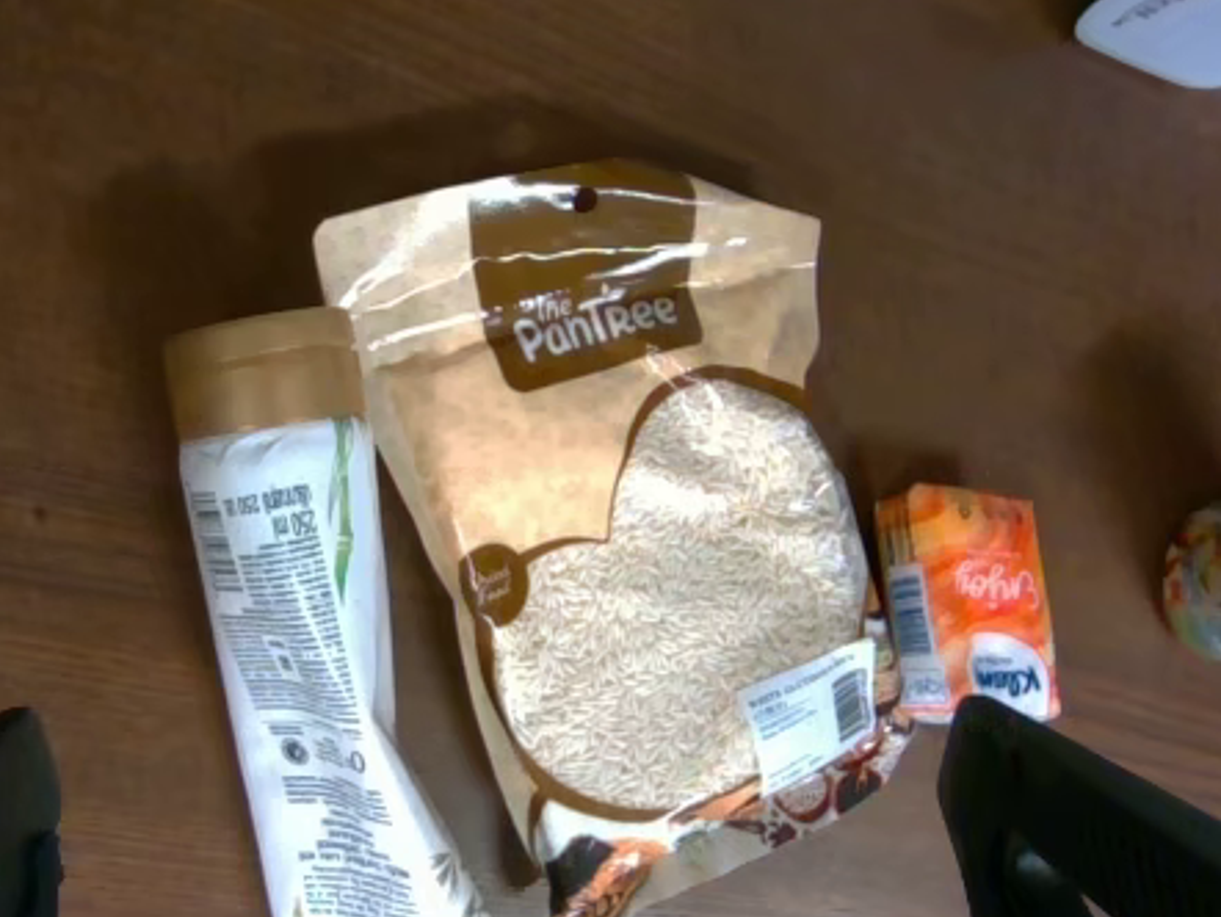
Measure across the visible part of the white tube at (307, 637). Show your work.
True size ≈ 4.5 cm
Opposite edges: (218, 659), (387, 619)
Size in pixels = √((387 − 218)² + (659 − 619)²) = 174 px
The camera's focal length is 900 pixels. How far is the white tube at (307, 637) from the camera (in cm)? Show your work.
Distance = focal length × true size ÷ size in pixels = 900 × 4.5 ÷ 174 = 23.3 cm
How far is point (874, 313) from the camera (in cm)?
32.6
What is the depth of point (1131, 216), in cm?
36.6
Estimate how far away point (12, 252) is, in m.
0.239
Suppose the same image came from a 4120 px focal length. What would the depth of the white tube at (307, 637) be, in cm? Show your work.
Distance = focal length × true size ÷ size in pixels = 4120 × 4.5 ÷ 174 = 106.6 cm
